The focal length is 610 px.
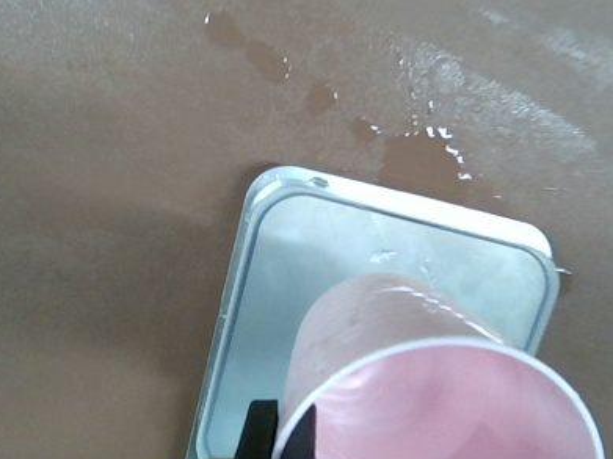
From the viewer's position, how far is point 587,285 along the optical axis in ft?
1.012

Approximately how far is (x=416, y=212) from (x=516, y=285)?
0.189 feet

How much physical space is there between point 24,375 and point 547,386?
0.256 metres

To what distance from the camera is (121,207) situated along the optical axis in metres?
0.289

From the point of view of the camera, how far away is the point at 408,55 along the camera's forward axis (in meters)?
0.278

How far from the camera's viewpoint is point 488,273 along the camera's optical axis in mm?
263

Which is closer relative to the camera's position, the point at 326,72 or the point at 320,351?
the point at 320,351

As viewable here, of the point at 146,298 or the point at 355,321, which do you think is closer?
the point at 355,321

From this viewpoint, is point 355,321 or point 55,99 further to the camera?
point 55,99

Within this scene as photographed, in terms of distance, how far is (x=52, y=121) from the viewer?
27.9cm

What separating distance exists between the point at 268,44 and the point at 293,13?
0.018 meters

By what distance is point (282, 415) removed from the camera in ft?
0.492

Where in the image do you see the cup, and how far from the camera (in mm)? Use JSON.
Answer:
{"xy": [441, 428], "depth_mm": 207}

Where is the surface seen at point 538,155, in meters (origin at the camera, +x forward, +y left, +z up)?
(0.291, -0.113, 0.036)

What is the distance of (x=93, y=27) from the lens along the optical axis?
0.270 m

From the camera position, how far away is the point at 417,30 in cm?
27.6

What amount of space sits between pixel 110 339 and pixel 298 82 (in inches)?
6.13

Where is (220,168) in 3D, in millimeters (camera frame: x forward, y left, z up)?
(286, 40, 29)
